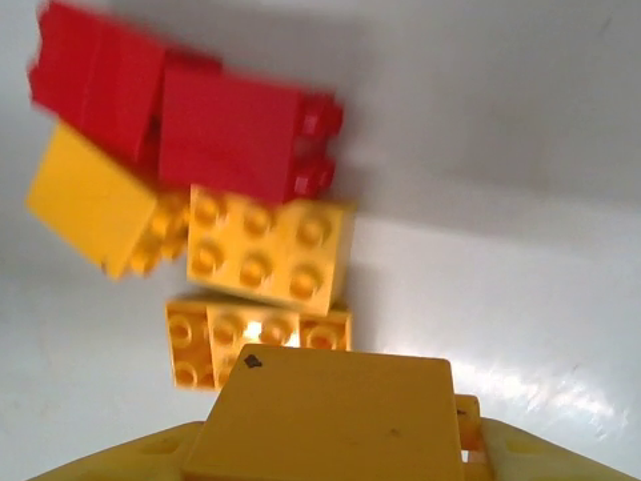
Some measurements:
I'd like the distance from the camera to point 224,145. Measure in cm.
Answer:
~13.9 cm
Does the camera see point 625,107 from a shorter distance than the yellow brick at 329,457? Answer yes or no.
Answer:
no
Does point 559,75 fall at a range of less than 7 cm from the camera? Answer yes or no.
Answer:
no
